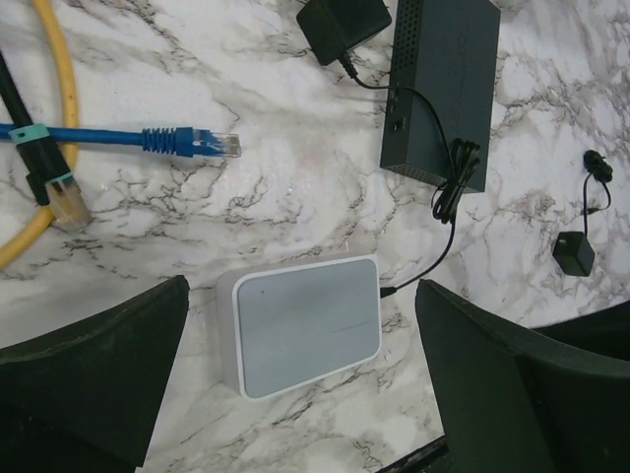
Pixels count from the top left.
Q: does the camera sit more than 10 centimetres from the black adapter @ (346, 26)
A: Yep
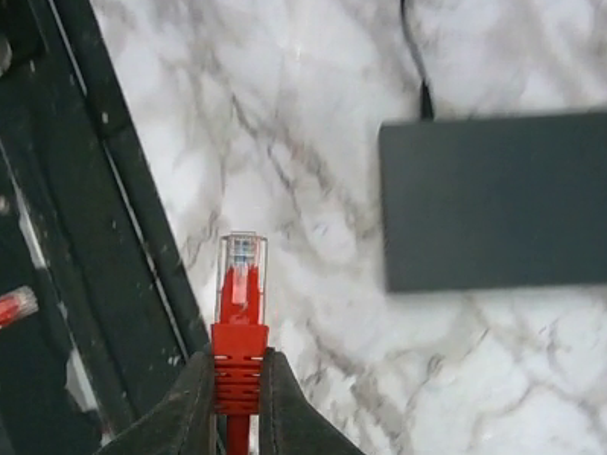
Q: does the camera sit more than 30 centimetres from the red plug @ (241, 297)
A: Nope
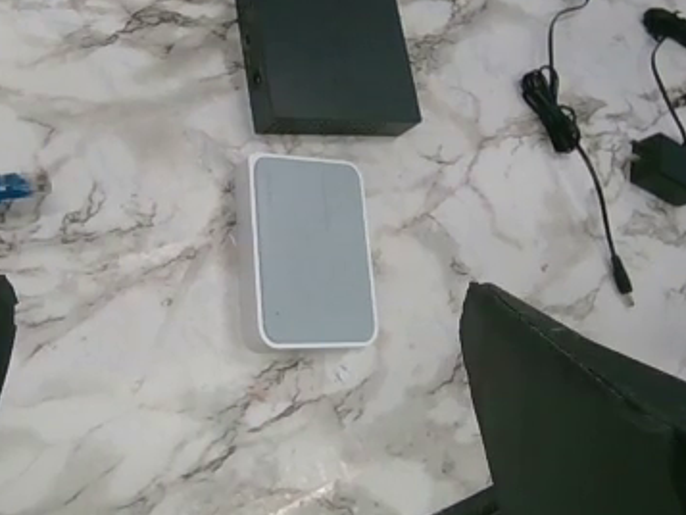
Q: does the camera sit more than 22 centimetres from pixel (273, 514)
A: Yep
